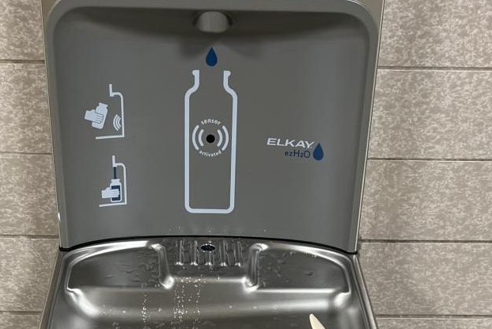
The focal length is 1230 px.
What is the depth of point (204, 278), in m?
1.69
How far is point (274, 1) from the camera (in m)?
1.54
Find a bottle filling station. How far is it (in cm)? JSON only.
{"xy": [210, 177], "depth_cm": 169.4}
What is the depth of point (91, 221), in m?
1.70
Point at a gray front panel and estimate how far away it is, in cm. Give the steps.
Location: (209, 118)
Edges: (54, 116), (366, 120)
Apparent size = √((366 - 54)² + (120 - 116)²) = 312 px
Actual size ≈ 41.7 cm
Distance from the camera = focal length × actual size / apparent size = 1230 × 41.7 / 312 = 164.4 cm
